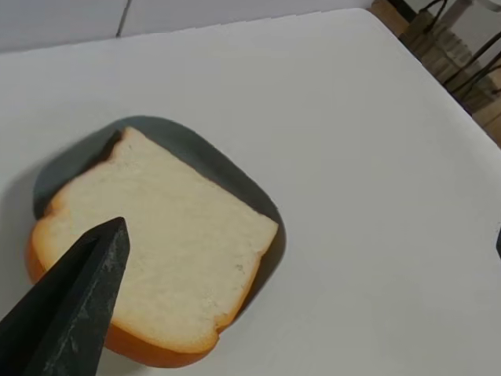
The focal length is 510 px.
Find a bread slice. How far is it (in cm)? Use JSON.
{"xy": [199, 235], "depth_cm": 27.4}
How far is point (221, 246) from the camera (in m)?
0.278
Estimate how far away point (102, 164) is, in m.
0.271
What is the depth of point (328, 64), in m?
0.528
